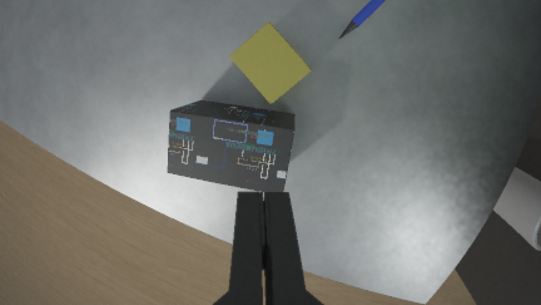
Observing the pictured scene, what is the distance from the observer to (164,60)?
0.28 meters

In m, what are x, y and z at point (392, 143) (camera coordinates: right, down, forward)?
(0.130, -0.008, 0.280)

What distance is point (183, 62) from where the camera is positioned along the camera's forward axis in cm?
27.6

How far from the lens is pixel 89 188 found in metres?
1.15

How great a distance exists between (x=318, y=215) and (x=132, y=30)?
11.69 inches

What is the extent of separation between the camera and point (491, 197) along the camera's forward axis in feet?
0.94

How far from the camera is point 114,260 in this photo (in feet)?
4.16

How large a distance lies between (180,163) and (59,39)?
263 mm

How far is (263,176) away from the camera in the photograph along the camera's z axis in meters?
0.22

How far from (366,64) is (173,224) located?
3.608 feet

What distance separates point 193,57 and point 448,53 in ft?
0.89

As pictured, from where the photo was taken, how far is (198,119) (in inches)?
8.37

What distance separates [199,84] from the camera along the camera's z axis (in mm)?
281

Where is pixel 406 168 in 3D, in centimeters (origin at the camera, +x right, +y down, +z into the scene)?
(15.0, 1.8, 28.6)

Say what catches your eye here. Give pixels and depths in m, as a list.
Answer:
- block (269, 63): 0.212 m
- box (231, 144): 0.216 m
